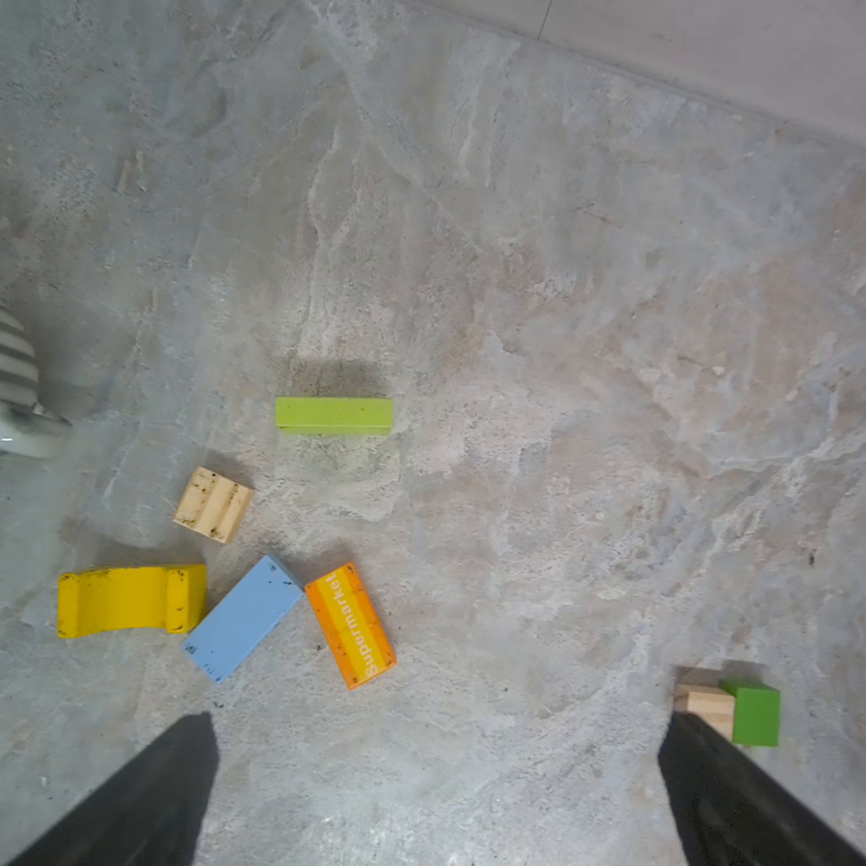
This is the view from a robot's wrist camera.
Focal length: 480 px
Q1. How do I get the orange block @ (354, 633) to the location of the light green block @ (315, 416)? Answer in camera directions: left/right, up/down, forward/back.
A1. 1.9 cm to the left, 10.8 cm up, 0.9 cm back

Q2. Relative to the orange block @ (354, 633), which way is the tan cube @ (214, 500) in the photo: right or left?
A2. left

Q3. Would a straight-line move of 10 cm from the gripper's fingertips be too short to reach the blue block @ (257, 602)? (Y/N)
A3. Y

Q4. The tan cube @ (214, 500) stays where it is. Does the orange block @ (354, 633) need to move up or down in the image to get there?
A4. up

